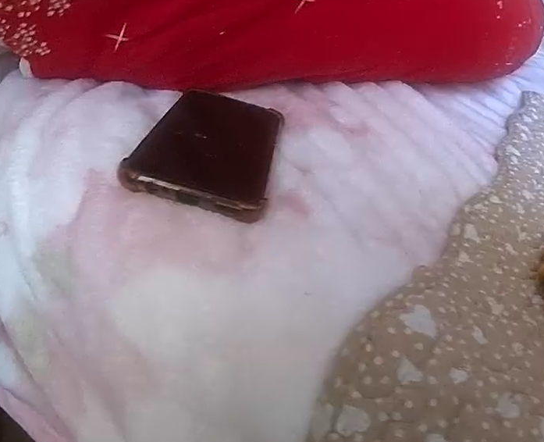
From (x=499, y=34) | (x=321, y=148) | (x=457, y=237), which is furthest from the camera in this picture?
(x=499, y=34)

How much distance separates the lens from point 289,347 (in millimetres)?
197

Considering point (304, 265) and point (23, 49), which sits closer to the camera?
point (304, 265)

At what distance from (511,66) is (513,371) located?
504mm

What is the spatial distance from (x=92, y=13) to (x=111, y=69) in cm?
5.8

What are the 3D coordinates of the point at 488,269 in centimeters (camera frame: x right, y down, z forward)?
(12.7, 2.4, 26.2)

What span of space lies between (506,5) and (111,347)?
517mm

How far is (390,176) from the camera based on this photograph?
0.329 meters

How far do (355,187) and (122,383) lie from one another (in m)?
0.185

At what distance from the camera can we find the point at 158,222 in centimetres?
22.8

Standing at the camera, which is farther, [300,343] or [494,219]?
[494,219]

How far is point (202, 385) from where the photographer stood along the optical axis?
19.7cm

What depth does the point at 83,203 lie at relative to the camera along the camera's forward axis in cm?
23.4

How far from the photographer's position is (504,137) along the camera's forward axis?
0.453m

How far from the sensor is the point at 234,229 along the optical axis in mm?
236

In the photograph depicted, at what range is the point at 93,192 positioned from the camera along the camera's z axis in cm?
23.8

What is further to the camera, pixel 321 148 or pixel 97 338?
pixel 321 148

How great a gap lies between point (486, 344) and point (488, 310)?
2.7 centimetres

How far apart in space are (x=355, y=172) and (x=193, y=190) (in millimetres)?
125

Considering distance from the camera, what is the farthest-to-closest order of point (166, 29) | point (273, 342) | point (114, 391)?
point (166, 29)
point (114, 391)
point (273, 342)

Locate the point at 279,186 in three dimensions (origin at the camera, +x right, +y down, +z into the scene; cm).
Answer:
(0.4, -2.0, 28.2)

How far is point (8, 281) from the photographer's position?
0.256 metres

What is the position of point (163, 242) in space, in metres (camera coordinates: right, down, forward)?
(-0.050, 0.009, 0.221)
